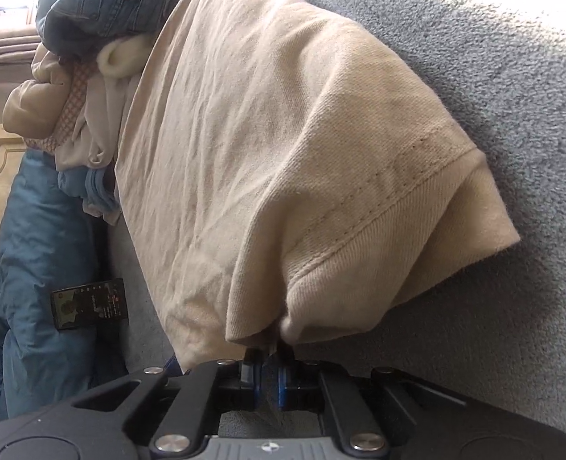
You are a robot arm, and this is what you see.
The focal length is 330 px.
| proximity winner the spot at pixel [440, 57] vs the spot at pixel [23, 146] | the spot at pixel [440, 57] |
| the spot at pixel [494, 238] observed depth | 0.077 metres |
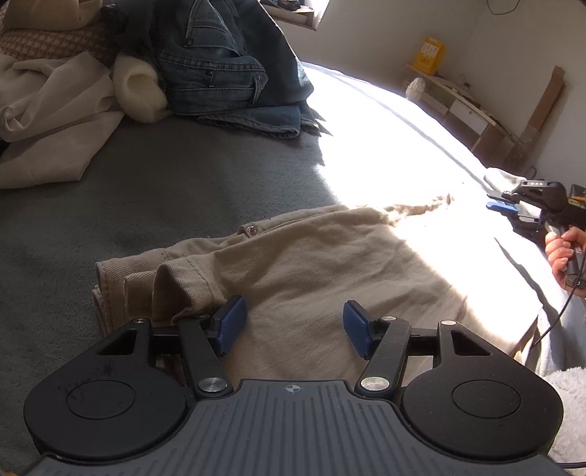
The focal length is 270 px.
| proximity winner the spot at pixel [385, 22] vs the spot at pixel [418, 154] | the spot at pixel [418, 154] |
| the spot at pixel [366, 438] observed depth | 0.044 metres |
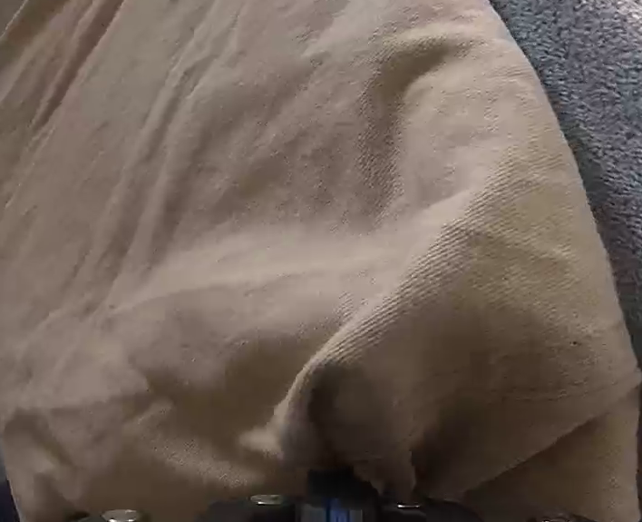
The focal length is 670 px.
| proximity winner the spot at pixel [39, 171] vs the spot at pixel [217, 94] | the spot at pixel [217, 94] |
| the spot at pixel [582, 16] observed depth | 0.141 metres |
